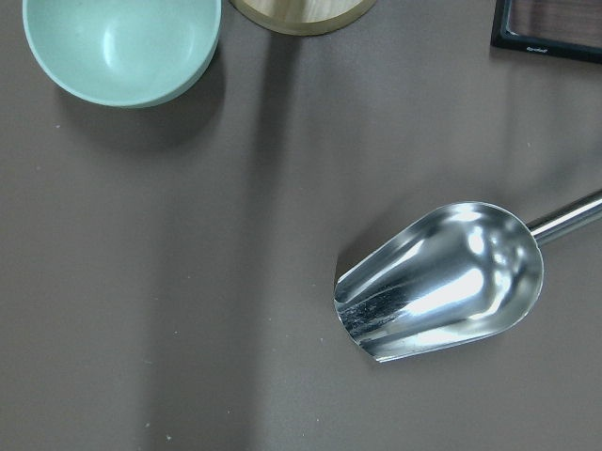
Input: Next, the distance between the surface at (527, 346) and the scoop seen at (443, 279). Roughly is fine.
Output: 0.09 meters
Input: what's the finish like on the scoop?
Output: It's smooth, shiny metal with bright reflections.
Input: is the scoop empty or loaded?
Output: The scoop is empty.
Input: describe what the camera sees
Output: A shiny metal scoop lies on a dark grey surface, with part of a mint-green bowl, a round wooden object and a black-framed item along the top edge.
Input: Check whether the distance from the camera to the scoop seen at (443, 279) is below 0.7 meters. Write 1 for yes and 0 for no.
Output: 1
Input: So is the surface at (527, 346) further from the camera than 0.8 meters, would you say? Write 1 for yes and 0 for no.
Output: 0
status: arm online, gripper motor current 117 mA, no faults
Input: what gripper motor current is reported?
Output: The gripper motor current is 117 mA.
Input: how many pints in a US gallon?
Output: 8 pints
